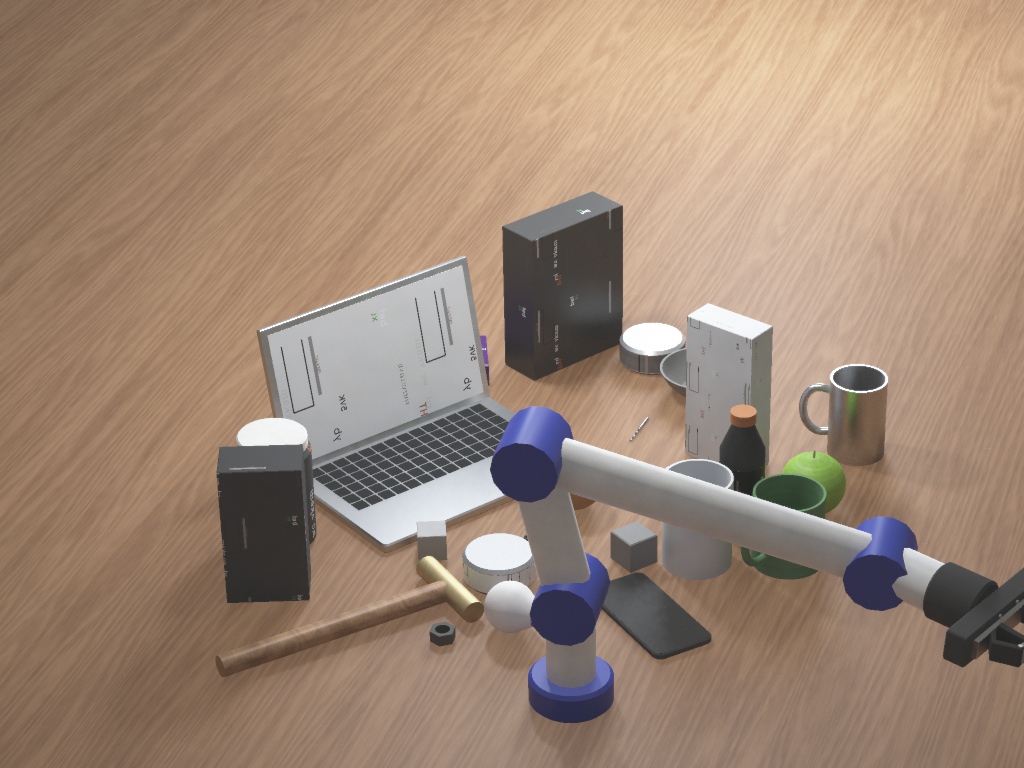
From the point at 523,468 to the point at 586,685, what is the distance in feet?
0.916

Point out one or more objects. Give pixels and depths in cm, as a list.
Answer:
- hammer (359, 619): 308.1 cm

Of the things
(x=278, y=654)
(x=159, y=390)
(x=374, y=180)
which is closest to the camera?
(x=278, y=654)

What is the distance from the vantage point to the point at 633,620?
3.091m

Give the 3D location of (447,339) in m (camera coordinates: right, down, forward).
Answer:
(-0.080, -0.056, 3.472)

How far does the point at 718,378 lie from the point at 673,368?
24.0 cm

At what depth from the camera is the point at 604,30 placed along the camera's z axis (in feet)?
15.126

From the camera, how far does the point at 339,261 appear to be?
3.891 metres

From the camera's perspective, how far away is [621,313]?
364.5 centimetres

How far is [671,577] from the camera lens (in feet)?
10.433

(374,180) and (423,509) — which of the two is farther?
(374,180)

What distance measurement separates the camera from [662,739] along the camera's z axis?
2913mm

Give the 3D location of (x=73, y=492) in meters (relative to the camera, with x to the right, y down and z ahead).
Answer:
(-0.530, 0.131, 3.366)

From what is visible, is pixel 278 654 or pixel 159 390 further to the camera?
pixel 159 390

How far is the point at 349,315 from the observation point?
3.378 metres

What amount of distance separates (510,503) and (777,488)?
331 mm

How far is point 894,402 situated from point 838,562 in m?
0.669

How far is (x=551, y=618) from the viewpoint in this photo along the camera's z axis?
9.465 feet
